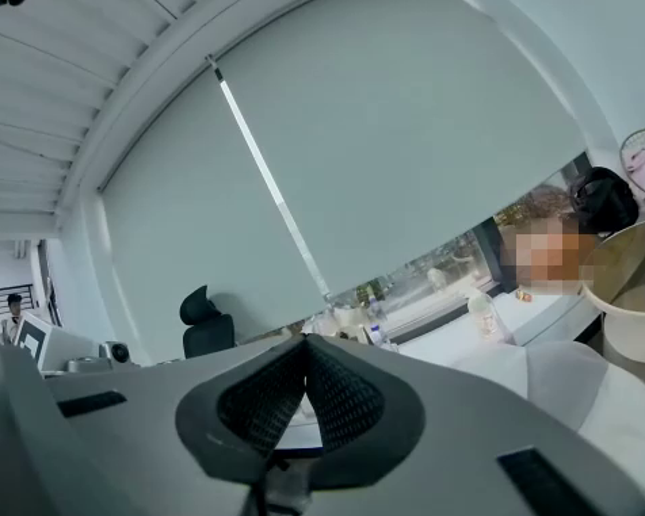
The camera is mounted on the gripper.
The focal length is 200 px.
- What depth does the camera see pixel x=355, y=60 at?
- about 808 mm
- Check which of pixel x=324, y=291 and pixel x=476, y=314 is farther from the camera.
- pixel x=324, y=291
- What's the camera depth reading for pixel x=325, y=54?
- about 832 mm
